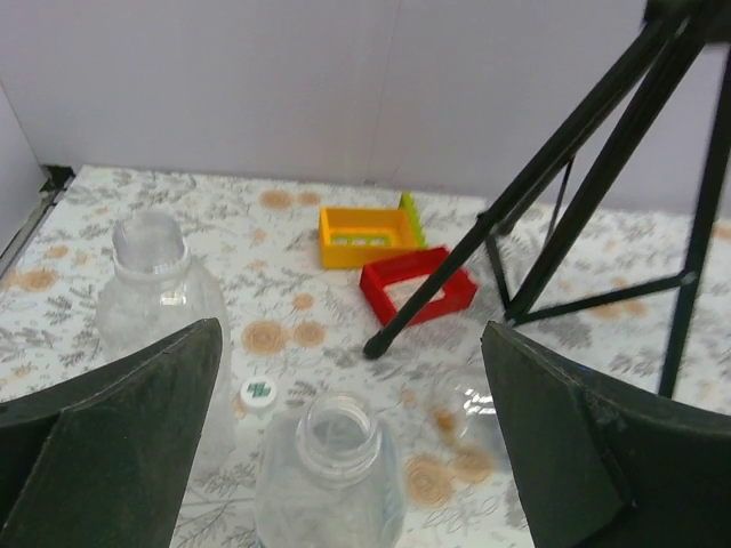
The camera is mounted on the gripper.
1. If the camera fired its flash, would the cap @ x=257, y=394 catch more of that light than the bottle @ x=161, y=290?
no
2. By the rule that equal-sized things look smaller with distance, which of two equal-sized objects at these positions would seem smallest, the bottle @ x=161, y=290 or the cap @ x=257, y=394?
the cap
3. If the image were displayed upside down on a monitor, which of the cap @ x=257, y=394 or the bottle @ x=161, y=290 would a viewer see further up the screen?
the cap
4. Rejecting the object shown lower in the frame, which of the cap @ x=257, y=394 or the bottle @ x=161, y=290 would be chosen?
the bottle
